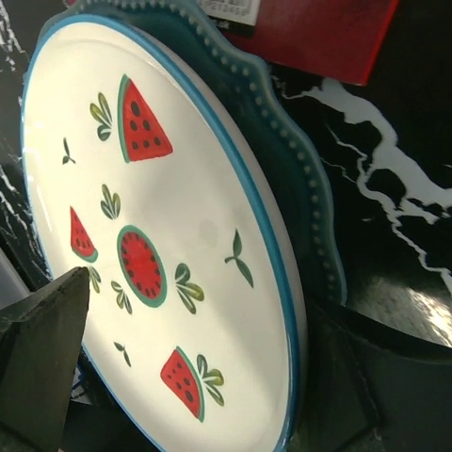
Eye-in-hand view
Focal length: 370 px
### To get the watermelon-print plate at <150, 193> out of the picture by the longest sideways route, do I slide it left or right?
right

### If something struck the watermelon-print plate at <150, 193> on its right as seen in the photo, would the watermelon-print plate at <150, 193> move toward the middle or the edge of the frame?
the edge

